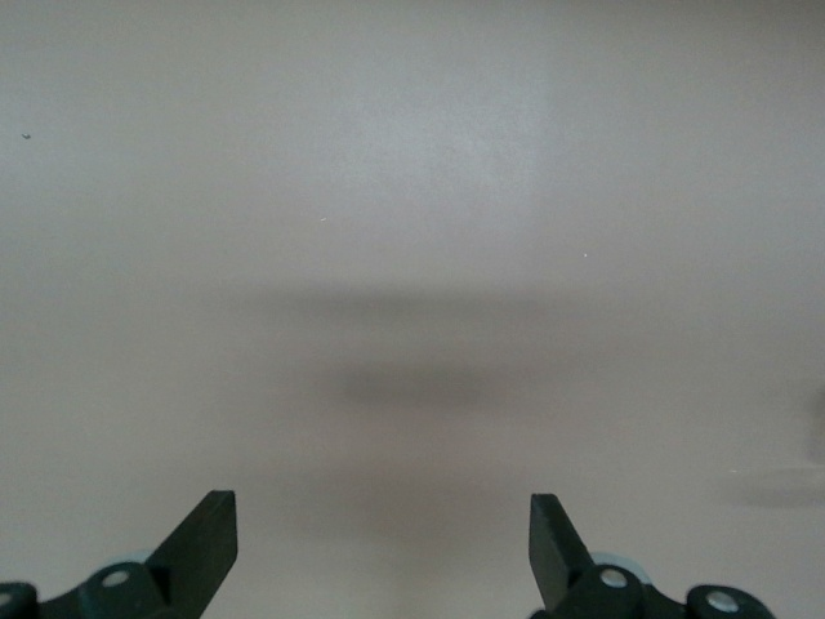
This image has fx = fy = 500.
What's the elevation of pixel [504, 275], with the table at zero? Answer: 0 millimetres
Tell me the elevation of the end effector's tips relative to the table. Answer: 379 millimetres
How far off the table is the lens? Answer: 525 millimetres
